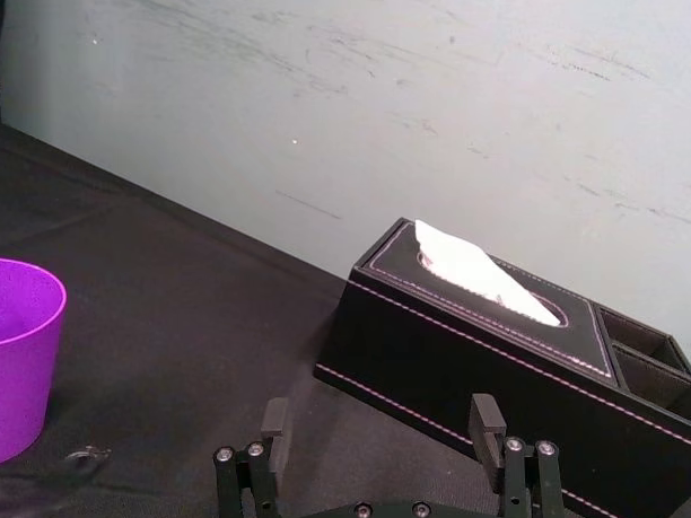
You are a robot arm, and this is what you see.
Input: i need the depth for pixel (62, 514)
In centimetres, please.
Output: 19.7 cm
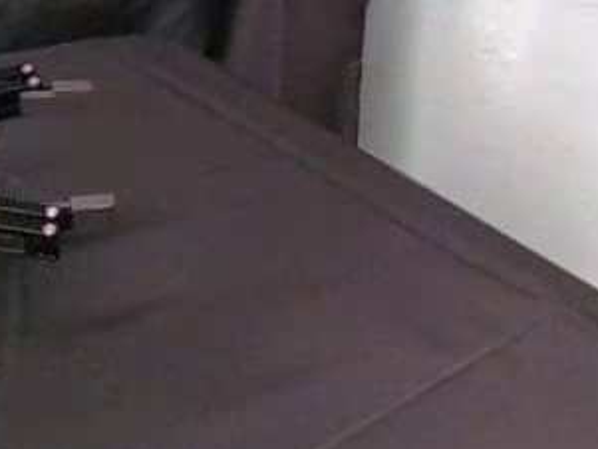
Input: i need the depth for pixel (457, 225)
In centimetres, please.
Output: 54.8 cm
